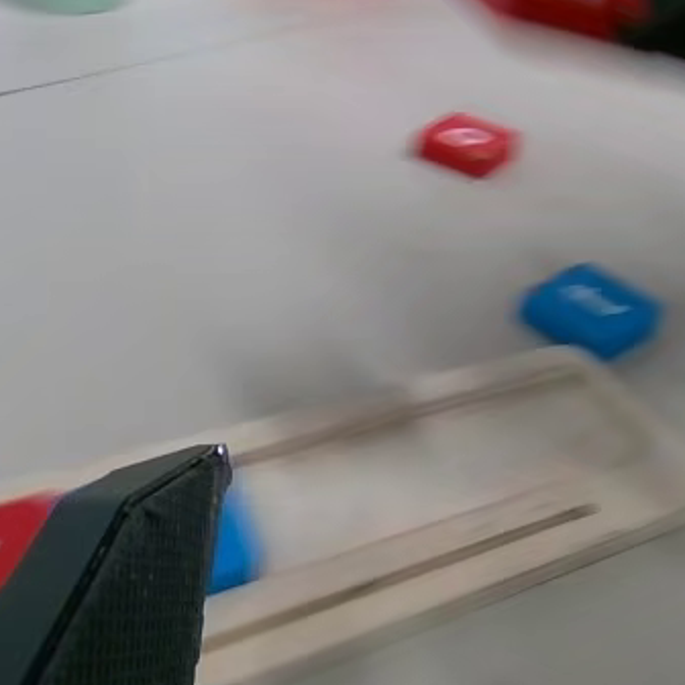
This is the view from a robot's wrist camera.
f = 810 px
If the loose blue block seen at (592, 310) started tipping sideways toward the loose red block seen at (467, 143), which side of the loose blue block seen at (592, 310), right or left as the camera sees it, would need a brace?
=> left
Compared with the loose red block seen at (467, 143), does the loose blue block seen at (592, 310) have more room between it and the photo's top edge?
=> yes
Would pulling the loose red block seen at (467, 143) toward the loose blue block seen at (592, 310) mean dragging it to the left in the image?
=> no
